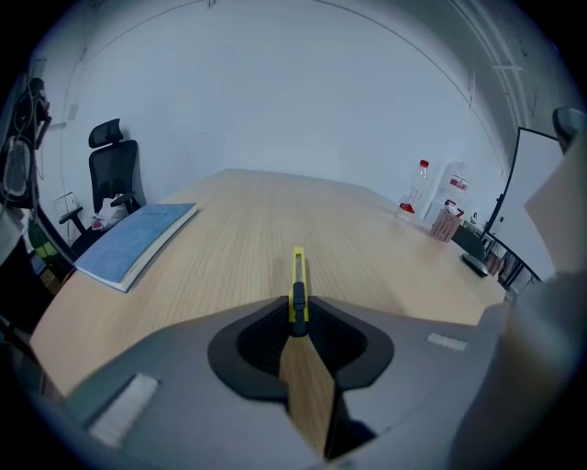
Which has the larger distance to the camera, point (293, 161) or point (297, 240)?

point (293, 161)

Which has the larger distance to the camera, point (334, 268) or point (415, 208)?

point (415, 208)

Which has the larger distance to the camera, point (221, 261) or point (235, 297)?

point (221, 261)

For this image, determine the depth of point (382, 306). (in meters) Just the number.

0.137

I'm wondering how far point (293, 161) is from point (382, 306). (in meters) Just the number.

0.868

